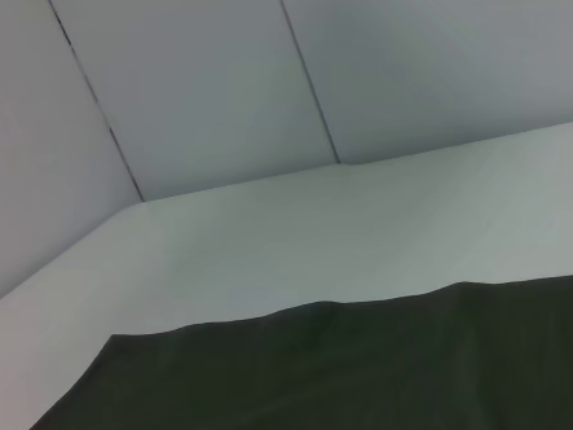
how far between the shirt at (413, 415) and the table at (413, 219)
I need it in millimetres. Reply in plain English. A string stretched from the shirt at (413, 415) to the table at (413, 219) would measure 325mm.
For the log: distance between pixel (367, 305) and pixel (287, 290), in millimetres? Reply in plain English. As the crow flies, pixel (367, 305) to pixel (287, 290) is 109mm.
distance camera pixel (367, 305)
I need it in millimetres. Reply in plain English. The z-distance from the camera to pixel (367, 305) is 656mm.
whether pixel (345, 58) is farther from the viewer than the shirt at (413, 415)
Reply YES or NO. YES
